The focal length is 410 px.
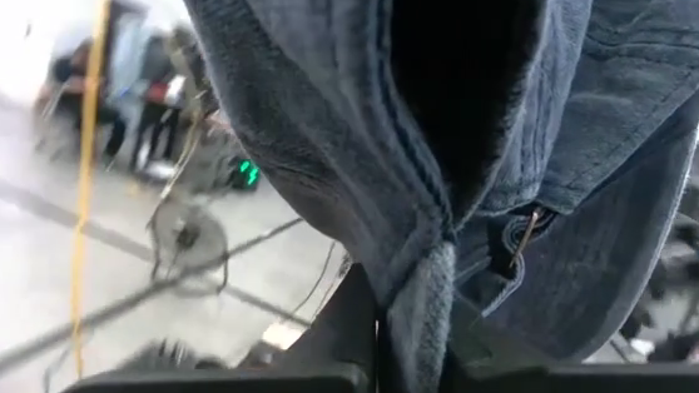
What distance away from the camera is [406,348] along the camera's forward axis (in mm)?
70

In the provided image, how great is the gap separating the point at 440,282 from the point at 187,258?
2.96 metres

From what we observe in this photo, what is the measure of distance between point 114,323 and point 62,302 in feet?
1.07

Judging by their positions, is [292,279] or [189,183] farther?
[189,183]

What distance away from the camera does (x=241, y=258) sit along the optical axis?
3.51m

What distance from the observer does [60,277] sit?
2.43m

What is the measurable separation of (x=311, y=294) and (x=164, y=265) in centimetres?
113.8

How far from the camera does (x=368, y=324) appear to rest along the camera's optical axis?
72 mm

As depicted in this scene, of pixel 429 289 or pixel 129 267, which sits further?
pixel 129 267

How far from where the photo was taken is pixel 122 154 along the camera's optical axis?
488.2cm

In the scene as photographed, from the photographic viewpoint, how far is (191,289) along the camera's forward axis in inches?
109.83

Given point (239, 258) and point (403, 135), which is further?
point (239, 258)

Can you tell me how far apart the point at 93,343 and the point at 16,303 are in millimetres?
511

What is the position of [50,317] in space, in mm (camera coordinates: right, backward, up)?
(-1563, -2063, -632)

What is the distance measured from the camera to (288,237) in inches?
174.77

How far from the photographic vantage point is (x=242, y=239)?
390.1 centimetres

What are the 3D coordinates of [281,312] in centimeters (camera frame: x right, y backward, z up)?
(-48.6, -286.1, -82.5)
